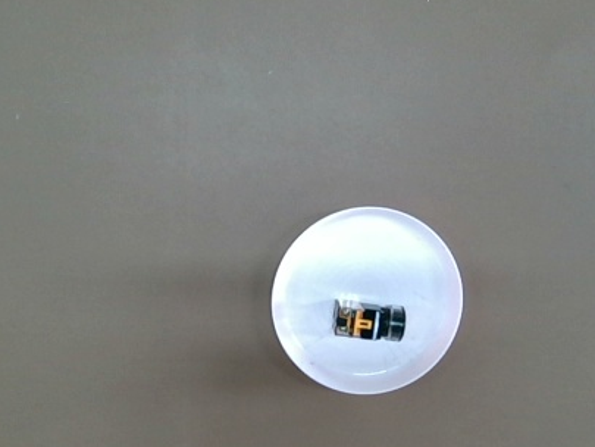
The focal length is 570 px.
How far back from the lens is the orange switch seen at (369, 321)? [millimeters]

536 mm

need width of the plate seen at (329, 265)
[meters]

0.186 m

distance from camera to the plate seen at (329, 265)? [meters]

0.561 m

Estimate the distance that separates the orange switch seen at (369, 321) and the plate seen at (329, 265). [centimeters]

6.9 cm

